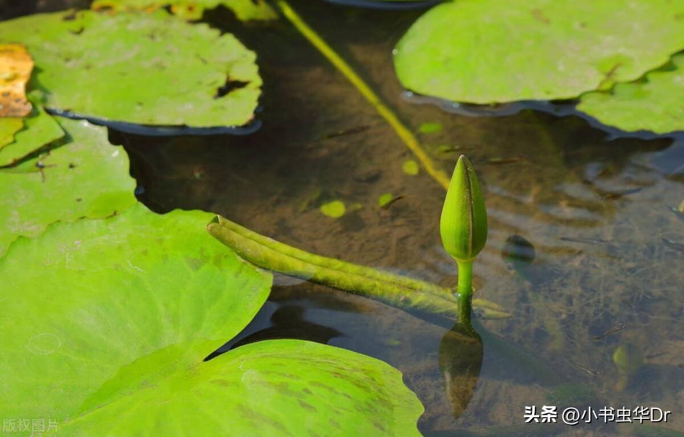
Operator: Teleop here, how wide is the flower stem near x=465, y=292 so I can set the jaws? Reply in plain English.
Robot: That'd be about 0.008m.
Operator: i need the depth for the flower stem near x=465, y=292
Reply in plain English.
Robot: 0.594m, roughly.
